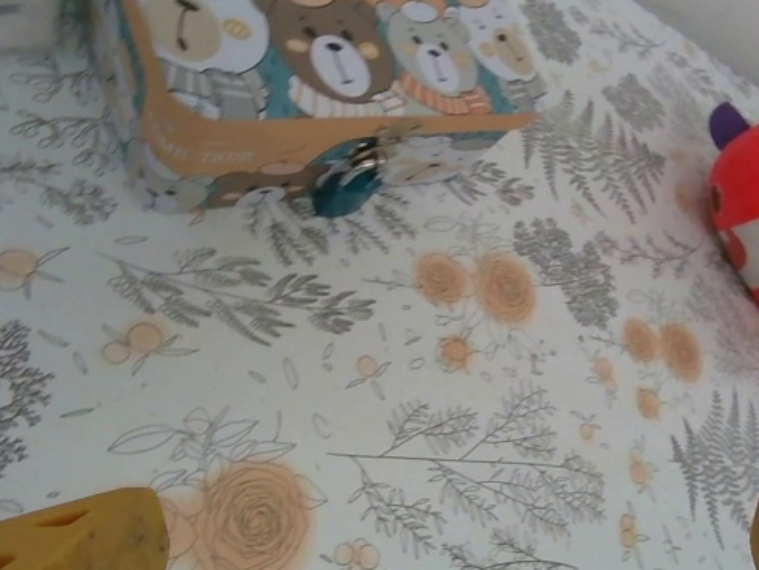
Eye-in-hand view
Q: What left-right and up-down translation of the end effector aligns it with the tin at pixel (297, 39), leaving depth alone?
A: 5.6 cm left, 5.8 cm up
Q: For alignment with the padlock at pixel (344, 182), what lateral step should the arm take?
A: 4.8 cm left
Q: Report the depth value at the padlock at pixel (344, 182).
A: 26.4 cm
